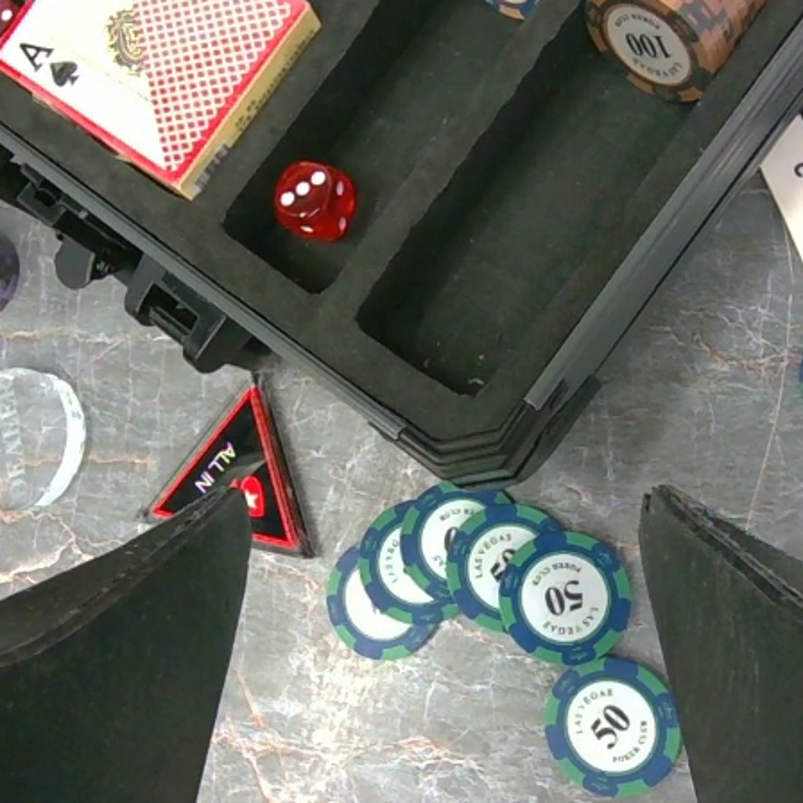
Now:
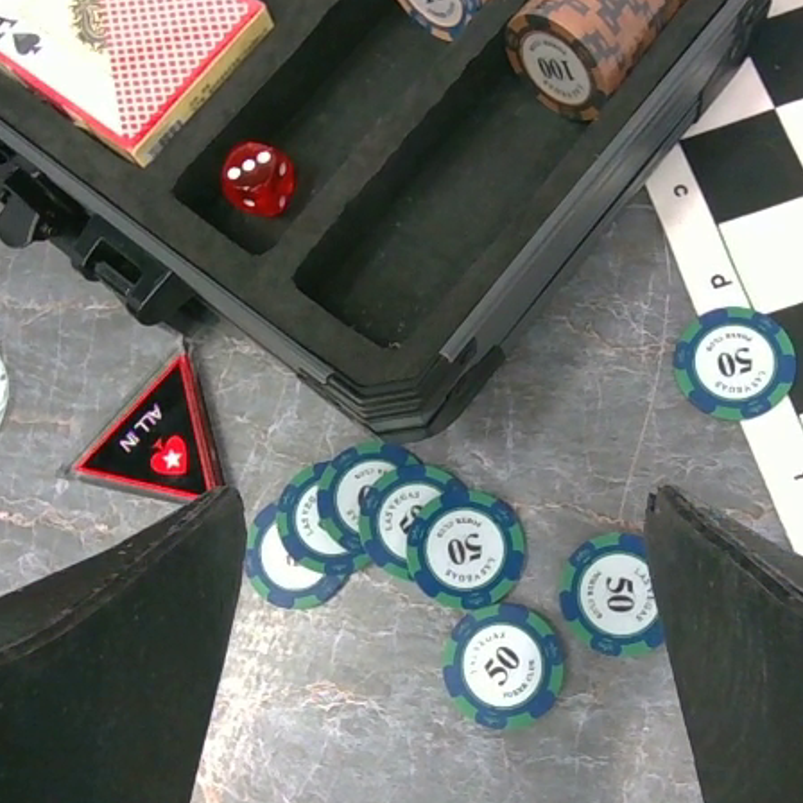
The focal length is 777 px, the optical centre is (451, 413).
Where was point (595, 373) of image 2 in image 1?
[707, 392]
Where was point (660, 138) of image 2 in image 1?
[778, 114]
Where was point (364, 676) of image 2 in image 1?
[460, 733]
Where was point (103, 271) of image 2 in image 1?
[157, 316]
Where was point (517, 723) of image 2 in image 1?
[629, 790]
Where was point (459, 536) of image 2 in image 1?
[557, 584]
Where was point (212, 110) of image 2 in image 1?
[259, 129]
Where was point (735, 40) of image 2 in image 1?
out of view
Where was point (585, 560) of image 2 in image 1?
hidden
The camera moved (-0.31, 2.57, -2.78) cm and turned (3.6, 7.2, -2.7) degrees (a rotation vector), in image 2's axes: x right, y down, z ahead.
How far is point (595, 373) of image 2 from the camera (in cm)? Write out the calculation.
Same point in image 1: (707, 392)
Lens distortion: small
Corrected for the turn = (707, 392) rotated by (-3.6, -7.2, 2.7) degrees = (602, 450)
Parallax in y = 450 − 373 = 77 px
Pixels from centre = 450 − 413 = 37 px
Depth = (focal length × move down − pixels from centre × move ahead) ÷ parallax = (777 × 2.57 − 37 × (-2.78)) ÷ 77 = (1996.89 − (-102.86)) ÷ 77 = 2099.75 ÷ 77 = 27.3 cm
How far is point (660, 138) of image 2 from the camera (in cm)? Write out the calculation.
Same point in image 1: (778, 114)
Lens distortion: small
Corrected for the turn = (778, 114) rotated by (-3.6, -7.2, 2.7) degrees = (674, 193)
Parallax in y = 193 − 138 = 55 px
Pixels from centre = 193 − 413 = -220 px
Depth = (focal length × move down − pixels from centre × move ahead) ÷ parallax = (777 × 2.57 − (-220) × (-2.78)) ÷ 55 = (1996.89 − 611.6) ÷ 55 = 1385.29 ÷ 55 = 25.2 cm
